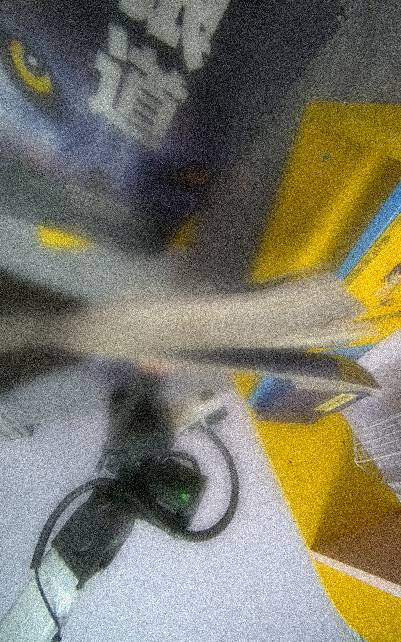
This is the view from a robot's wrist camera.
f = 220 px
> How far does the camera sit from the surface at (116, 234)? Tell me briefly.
Its depth is about 8.7 inches.
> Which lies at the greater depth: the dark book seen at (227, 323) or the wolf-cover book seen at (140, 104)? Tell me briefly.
The wolf-cover book, I'd say.
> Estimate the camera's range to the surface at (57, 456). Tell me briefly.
26.4 inches from the camera.
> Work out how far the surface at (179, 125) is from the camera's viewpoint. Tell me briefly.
6.2 inches, roughly.
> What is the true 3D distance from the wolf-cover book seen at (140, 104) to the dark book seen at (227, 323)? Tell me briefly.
roughly 6.5 inches
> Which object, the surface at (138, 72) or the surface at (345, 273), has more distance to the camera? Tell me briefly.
That's the surface at (345, 273).
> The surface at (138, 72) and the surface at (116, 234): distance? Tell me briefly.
roughly 4.5 inches
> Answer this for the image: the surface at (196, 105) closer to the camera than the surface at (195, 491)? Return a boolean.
True
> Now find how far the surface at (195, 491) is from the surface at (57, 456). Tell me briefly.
Roughly 23.9 inches in a straight line.
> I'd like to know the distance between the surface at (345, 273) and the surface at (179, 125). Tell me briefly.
Approximately 7.1 inches.
